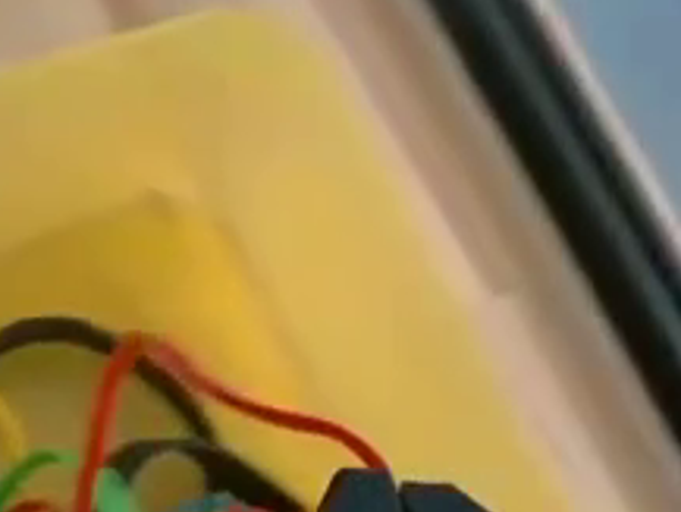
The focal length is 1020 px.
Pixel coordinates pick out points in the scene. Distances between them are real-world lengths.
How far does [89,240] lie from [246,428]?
0.060m

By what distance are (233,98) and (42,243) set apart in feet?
0.203

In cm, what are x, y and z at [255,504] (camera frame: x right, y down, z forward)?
(-1.9, 5.6, 22.5)

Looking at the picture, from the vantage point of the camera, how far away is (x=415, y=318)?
260mm

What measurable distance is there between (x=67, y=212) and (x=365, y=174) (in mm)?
78

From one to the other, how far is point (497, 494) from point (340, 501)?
0.527 ft

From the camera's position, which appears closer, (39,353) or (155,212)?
(39,353)

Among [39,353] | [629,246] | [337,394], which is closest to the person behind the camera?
[39,353]

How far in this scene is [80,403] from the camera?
0.750ft

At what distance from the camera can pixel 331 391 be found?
0.824 ft

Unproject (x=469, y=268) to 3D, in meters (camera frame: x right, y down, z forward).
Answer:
(0.035, 0.004, 0.277)

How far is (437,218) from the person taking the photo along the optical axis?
0.913ft

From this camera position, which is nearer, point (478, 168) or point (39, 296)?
point (39, 296)

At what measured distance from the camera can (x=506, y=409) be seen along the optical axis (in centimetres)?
25.8

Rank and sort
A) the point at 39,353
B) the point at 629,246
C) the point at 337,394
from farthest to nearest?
the point at 629,246, the point at 337,394, the point at 39,353

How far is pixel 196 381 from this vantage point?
0.785 feet

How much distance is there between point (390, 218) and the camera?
0.884 feet

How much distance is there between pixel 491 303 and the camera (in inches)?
10.91

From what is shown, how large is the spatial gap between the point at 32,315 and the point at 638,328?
15.9cm

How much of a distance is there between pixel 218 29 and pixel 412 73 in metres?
0.061

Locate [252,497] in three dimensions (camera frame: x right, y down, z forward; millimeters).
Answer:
(-20, 55, 227)

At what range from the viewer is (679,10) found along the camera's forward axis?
63.50 inches
